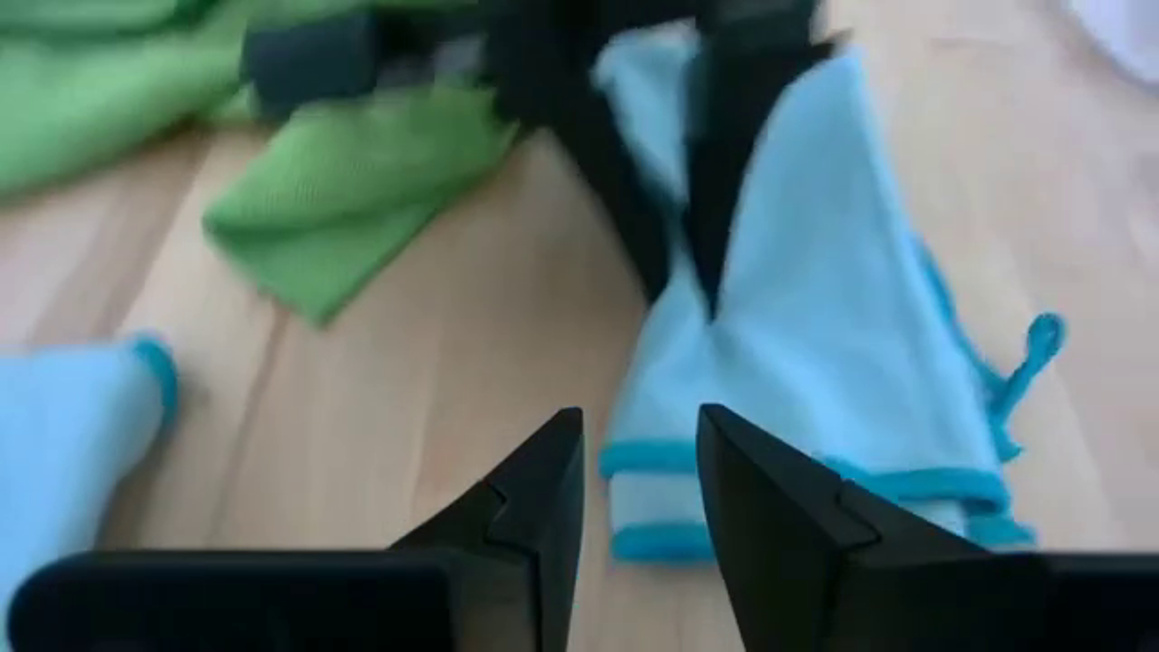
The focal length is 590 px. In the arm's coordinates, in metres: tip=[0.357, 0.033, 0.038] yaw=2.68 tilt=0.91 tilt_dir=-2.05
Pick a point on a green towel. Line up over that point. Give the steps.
Green towel: pixel (118, 66)
Where the gripper would land: (621, 493)
Offset right in the image ≈ -0.171 m
Offset up in the image ≈ 0.139 m
Image right, in the arm's axes = (cos(yaw), sin(yaw)) = (cos(2.68), sin(2.68)) = (-0.895, 0.445)
Image up, in the arm's axes = (-sin(yaw), cos(yaw)) = (-0.445, -0.895)
Move = offset right × image right + offset up × image up = -0.171 × (-0.895, 0.445) + 0.139 × (-0.445, -0.895) = (0.091, -0.201) m
New position = tip + move = (0.357, 0.033) + (0.091, -0.201) = (0.448, -0.168) m
Distance to move = √(0.091² + (-0.201)²) = 0.221 m
Lined up before the move (within 0.02 m)? 0.221 ≥ 0.02, so no
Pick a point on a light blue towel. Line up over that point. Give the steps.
Light blue towel: pixel (830, 352)
Where the gripper would land: (621, 493)
Offset right in the image ≈ 0.061 m
Offset up in the image ≈ 0.041 m
Image right, in the arm's axes = (cos(yaw), sin(yaw)) = (cos(2.68), sin(2.68)) = (-0.895, 0.445)
Image up, in the arm's axes = (-sin(yaw), cos(yaw)) = (-0.445, -0.895)
Move = offset right × image right + offset up × image up = 0.061 × (-0.895, 0.445) + 0.041 × (-0.445, -0.895) = (-0.073, -0.010) m
New position = tip + move = (0.357, 0.033) + (-0.073, -0.010) = (0.284, 0.023) m
Distance to move = √((-0.073)² + (-0.010)²) = 0.074 m
Lined up before the move (within 0.02 m)? 0.074 ≥ 0.02, so no
